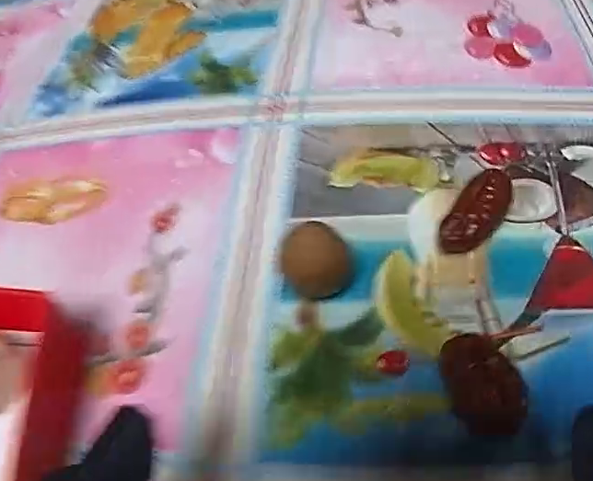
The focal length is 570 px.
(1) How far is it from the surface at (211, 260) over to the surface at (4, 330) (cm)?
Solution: approximately 7.3 cm
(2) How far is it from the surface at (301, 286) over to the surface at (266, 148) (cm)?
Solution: approximately 7.1 cm
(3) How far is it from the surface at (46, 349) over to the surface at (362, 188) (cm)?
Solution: approximately 11.4 cm
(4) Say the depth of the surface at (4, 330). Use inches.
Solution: approximately 6.5 in
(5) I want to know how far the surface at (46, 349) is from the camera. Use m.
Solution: approximately 0.142 m
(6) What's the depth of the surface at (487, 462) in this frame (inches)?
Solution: approximately 5.1 in
